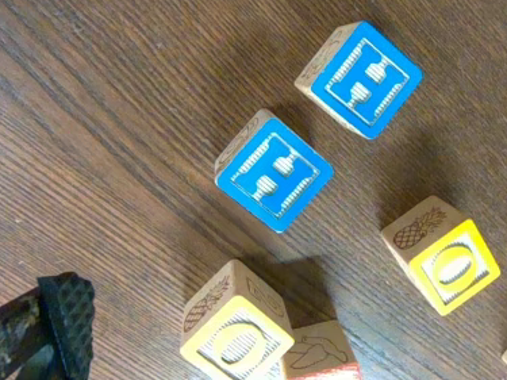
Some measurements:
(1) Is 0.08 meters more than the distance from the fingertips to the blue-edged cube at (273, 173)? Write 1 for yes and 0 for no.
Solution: 1
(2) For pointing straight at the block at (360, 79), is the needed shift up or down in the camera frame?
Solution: up
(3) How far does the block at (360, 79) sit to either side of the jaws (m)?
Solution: 0.018 to the right
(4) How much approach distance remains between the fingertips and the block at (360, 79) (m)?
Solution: 0.072
